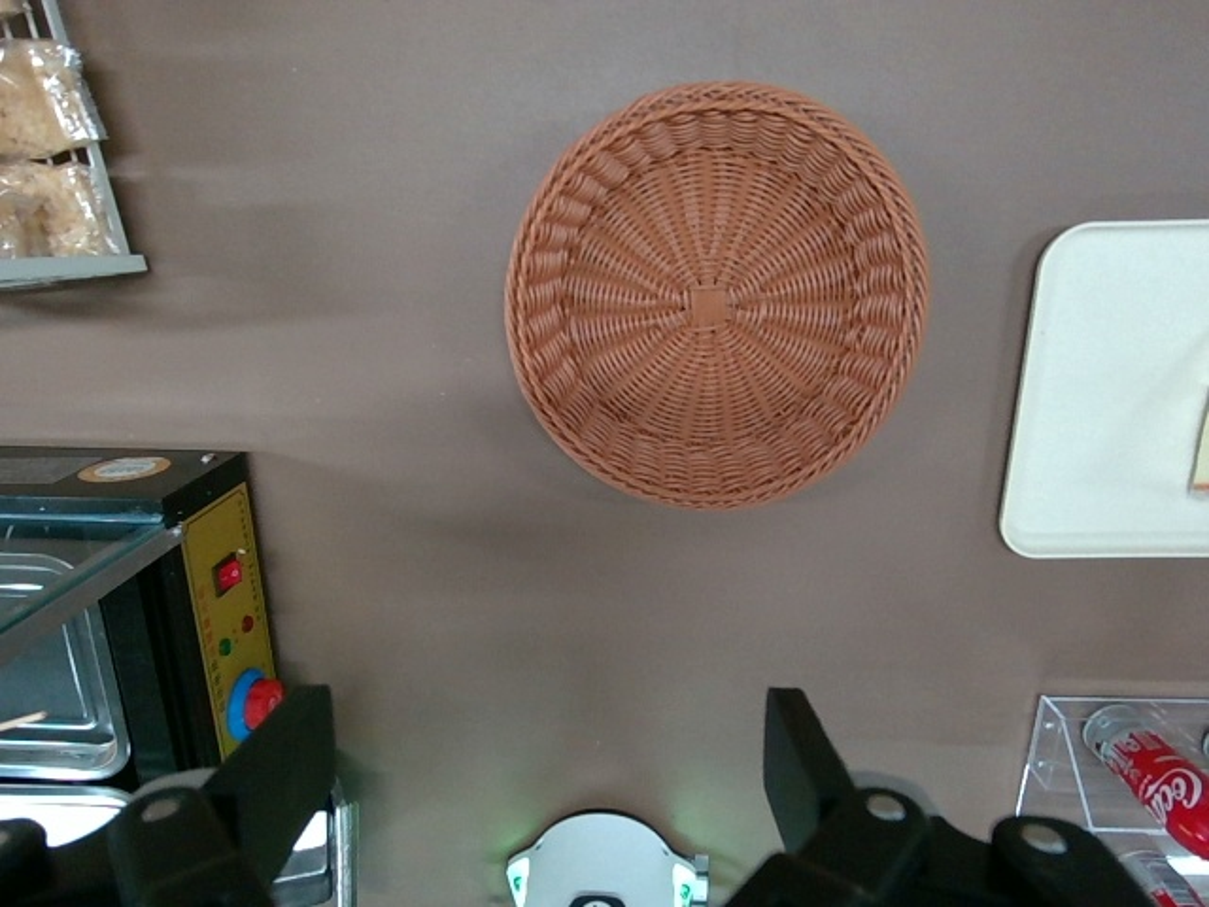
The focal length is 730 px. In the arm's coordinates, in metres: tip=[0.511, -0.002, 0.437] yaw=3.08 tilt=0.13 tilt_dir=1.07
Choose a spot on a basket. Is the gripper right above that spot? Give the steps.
Basket: at (720, 269)
Where the gripper would land: (619, 379)
Gap right in the picture ≈ 0.076 m
Gap up in the picture ≈ 0.083 m
Picture right, in the arm's axes = (cos(yaw), sin(yaw)) = (cos(3.08), sin(3.08)) = (-0.998, 0.062)
Picture up, in the arm's axes = (-sin(yaw), cos(yaw)) = (-0.062, -0.998)
Move = gap right × picture right + gap up × picture up = 0.076 × (-0.998, 0.062) + 0.083 × (-0.062, -0.998) = (-0.081, -0.078) m
New position = tip + move = (0.511, -0.002) + (-0.081, -0.078) = (0.430, -0.080) m
Length of the move = √((-0.081)² + (-0.078)²) = 0.112 m
Lined up (within 0.02 m)? 0.112 ≥ 0.02, so no
